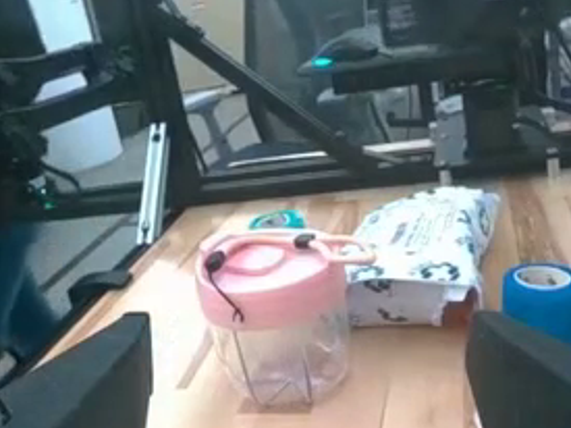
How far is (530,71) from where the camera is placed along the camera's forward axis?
2.213 ft

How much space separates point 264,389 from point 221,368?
6.5 cm

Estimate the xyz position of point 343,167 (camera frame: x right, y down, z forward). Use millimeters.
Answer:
(64, -52, 763)

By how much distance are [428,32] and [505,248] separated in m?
0.186

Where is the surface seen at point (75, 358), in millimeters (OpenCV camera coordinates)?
(-27, 19, 85)

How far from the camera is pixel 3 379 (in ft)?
1.647

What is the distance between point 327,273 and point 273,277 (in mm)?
31

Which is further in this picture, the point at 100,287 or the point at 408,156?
the point at 408,156

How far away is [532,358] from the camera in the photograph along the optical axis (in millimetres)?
88

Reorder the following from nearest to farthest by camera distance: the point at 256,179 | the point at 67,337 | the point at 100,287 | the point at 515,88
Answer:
the point at 67,337 < the point at 100,287 < the point at 515,88 < the point at 256,179

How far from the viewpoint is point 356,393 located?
1.343 ft

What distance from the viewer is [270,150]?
80.1 centimetres

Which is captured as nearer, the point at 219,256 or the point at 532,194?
the point at 219,256

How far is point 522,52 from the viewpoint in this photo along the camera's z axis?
26.12 inches

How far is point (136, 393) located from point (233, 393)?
350 millimetres

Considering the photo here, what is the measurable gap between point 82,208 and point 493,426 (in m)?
0.823

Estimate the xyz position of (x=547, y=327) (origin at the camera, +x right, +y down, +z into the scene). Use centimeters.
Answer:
(14.4, 6.3, 38.0)

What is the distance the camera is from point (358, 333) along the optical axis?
0.477 metres

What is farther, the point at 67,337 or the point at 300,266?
the point at 67,337

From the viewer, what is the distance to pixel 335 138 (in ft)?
2.478

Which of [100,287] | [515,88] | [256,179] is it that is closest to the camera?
[100,287]

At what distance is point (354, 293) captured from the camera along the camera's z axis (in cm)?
46.1

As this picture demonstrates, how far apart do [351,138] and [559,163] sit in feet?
0.717
